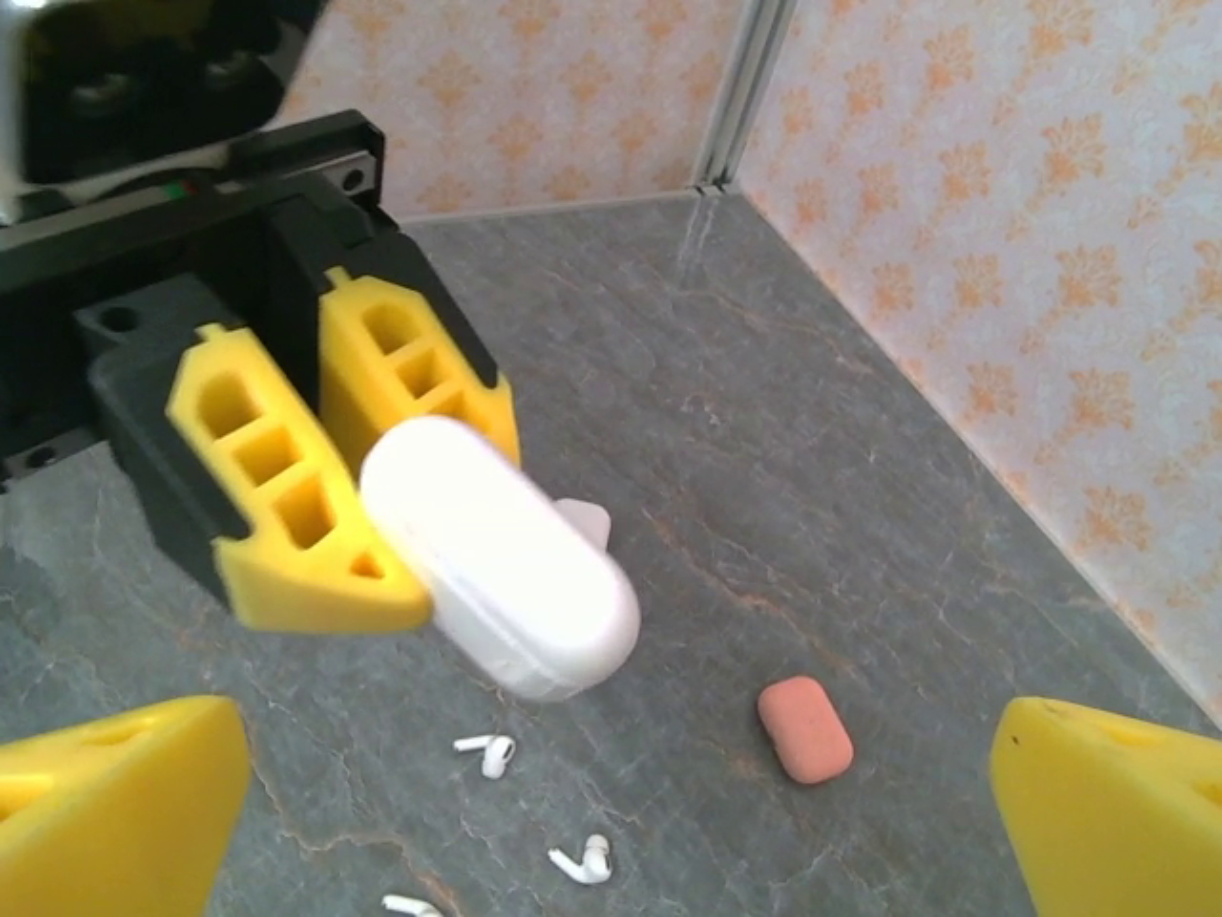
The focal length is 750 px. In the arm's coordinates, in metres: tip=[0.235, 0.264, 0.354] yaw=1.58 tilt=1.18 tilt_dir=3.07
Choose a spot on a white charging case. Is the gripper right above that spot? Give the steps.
White charging case: pixel (501, 556)
Spot straight below the gripper: below the image
Gap right in the image: about -0.018 m
Gap up in the image: about 0.037 m
Image right, in the arm's axes = (cos(yaw), sin(yaw)) = (cos(1.58), sin(1.58)) = (-0.009, 1.000)
Image up, in the arm's axes = (-sin(yaw), cos(yaw)) = (-1.000, -0.009)
Move = gap right * image right + gap up * image up = -0.018 * (-0.009, 1.000) + 0.037 * (-1.000, -0.009) = (-0.037, -0.018) m
Goal = tip + move = (0.235, 0.264) + (-0.037, -0.018) = (0.198, 0.246) m
Distance to move = sqrt((-0.037)^2 + (-0.018)^2) = 0.041 m
Lined up (within 0.02 m)? 0.041 >= 0.02, so no
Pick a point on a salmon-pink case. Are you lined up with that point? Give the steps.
Salmon-pink case: pixel (804, 730)
Spot straight below the gripper: below the image
Gap right in the image: about 0.176 m
Gap up in the image: about 0.129 m
Image right, in the arm's axes = (cos(yaw), sin(yaw)) = (cos(1.58), sin(1.58)) = (-0.009, 1.000)
Image up, in the arm's axes = (-sin(yaw), cos(yaw)) = (-1.000, -0.009)
Move = gap right * image right + gap up * image up = 0.176 * (-0.009, 1.000) + 0.129 * (-1.000, -0.009) = (-0.131, 0.175) m
Goal = tip + move = (0.235, 0.264) + (-0.131, 0.175) = (0.104, 0.439) m
Distance to move = sqrt((-0.131)^2 + 0.175^2) = 0.219 m
Lined up (within 0.02 m)? 0.219 >= 0.02, so no
